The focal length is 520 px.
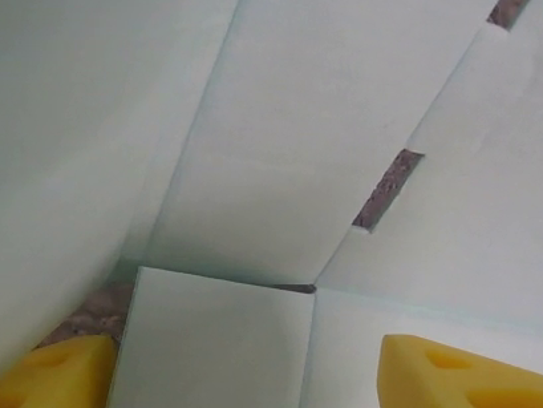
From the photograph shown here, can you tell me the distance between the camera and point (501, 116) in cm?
9.4

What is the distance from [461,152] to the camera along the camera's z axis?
0.097m

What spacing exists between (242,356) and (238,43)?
0.055 metres

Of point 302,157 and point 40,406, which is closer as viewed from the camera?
point 40,406

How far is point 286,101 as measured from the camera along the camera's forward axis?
0.272 ft

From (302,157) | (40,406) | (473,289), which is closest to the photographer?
(40,406)

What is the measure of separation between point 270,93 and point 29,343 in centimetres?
5.5

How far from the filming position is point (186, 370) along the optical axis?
0.294 ft

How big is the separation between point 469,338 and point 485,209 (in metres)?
0.036

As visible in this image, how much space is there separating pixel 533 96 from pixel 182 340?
7.4 cm

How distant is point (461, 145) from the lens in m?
0.097

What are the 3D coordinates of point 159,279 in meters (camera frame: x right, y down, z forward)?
(-0.019, 0.013, 0.088)

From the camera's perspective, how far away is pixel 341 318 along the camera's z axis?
0.111m

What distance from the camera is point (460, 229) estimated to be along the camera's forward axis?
10.9 cm

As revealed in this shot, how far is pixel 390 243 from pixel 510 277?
35mm

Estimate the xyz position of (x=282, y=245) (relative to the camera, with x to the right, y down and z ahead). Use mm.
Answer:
(2, 8, 99)

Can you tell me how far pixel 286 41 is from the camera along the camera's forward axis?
0.077 meters

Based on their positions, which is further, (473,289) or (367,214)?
(473,289)

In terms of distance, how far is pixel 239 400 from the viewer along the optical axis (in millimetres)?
95

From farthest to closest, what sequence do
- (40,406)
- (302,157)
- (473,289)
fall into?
(473,289) → (302,157) → (40,406)

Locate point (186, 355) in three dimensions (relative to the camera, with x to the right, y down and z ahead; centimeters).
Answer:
(-1.5, 2.6, 9.0)

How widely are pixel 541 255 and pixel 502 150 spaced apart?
34mm
